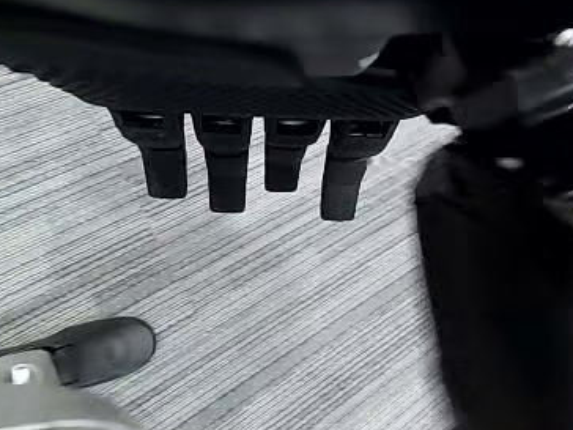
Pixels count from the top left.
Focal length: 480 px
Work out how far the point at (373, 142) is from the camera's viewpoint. 132mm.
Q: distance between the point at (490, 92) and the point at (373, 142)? 65mm.
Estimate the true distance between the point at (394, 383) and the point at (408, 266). 161mm.
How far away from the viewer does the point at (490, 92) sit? 67mm.
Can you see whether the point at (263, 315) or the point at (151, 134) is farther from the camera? The point at (263, 315).
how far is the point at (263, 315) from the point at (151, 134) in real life 502mm.
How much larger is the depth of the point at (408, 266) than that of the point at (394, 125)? 566mm.
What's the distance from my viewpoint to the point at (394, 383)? 663mm.
